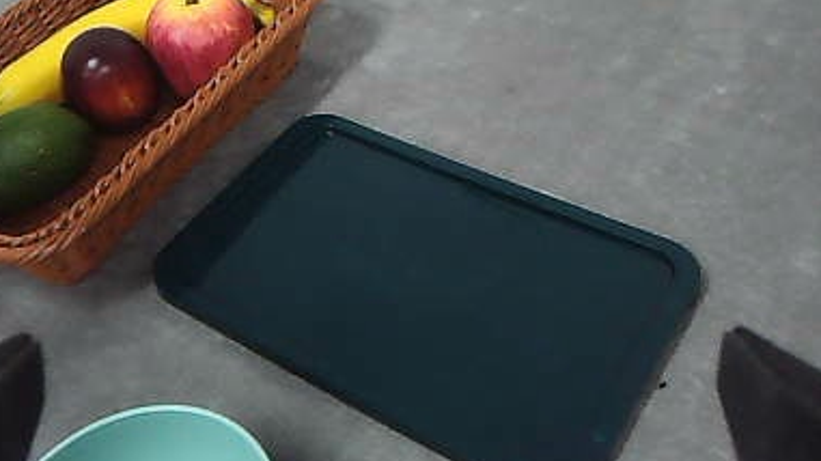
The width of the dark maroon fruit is 6.4cm.
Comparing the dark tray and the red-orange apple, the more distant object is the red-orange apple.
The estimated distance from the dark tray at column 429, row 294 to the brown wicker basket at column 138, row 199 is 18.0cm.
